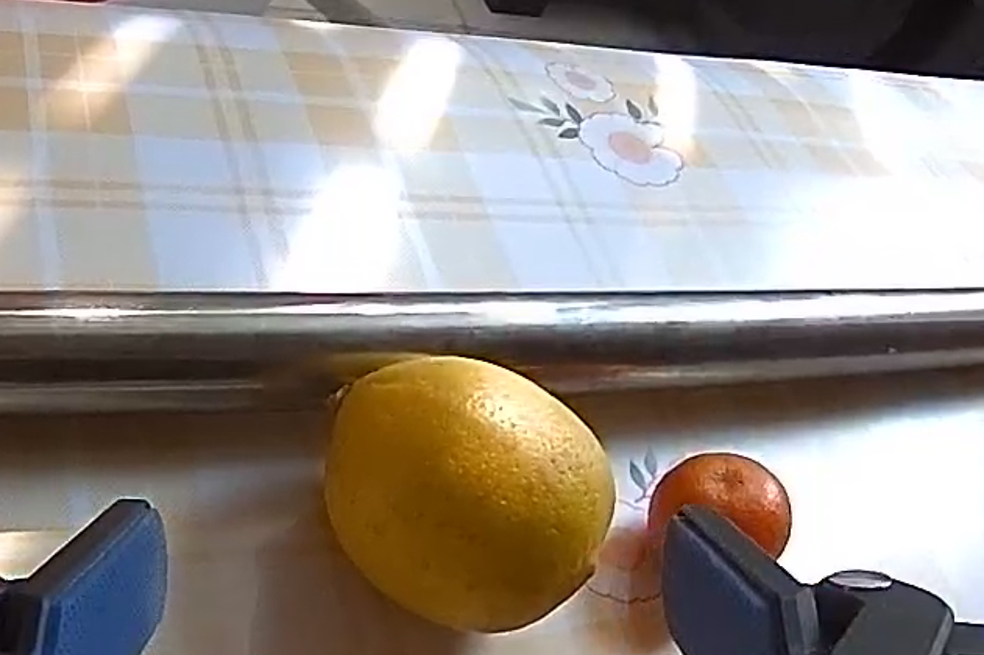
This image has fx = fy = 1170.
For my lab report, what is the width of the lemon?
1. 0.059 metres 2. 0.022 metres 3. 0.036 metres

1.

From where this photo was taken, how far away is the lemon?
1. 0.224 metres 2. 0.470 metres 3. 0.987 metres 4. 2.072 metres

1.

